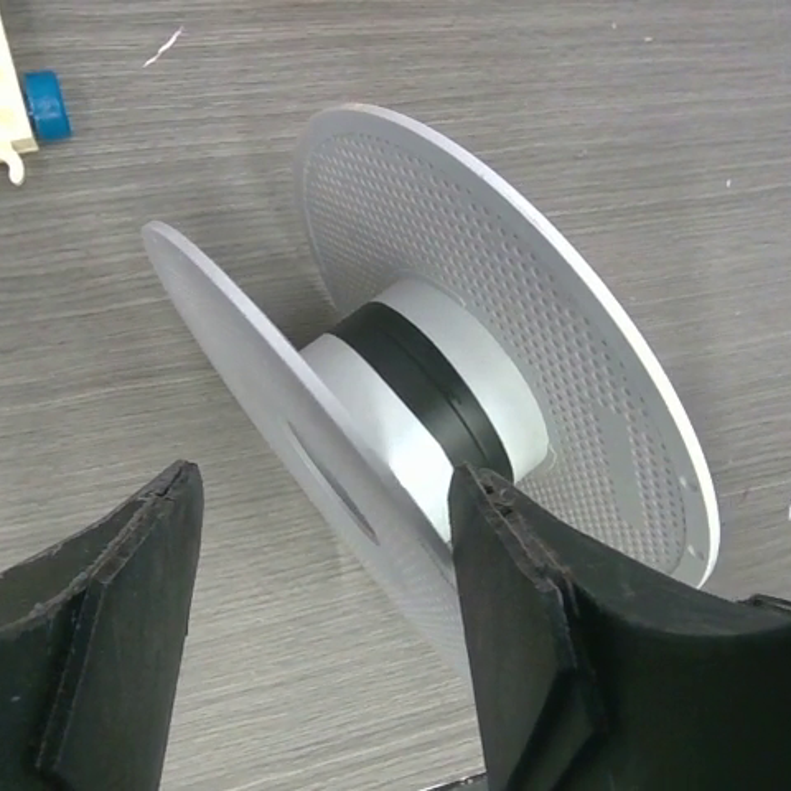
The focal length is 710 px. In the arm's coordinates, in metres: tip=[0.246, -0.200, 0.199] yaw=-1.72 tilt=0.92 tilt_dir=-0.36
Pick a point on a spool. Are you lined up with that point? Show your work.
Spool: pixel (482, 366)
Where the gripper would land if it went straight down: (232, 445)
Offset right in the picture ≈ 0.058 m
Offset up in the picture ≈ 0.029 m
Picture right, in the arm's axes = (cos(yaw), sin(yaw)) = (cos(-1.72), sin(-1.72)) = (-0.149, -0.989)
Picture up, in the arm's axes = (-sin(yaw), cos(yaw)) = (0.989, -0.149)
Move = offset right × picture right + offset up × picture up = 0.058 × (-0.149, -0.989) + 0.029 × (0.989, -0.149) = (0.020, -0.062) m
Target = tip + move = (0.246, -0.200) + (0.020, -0.062) = (0.266, -0.262) m
Distance to move = √(0.020² + (-0.062)²) = 0.065 m
Lined up (within 0.02 m)? 0.065 ≥ 0.02, so no
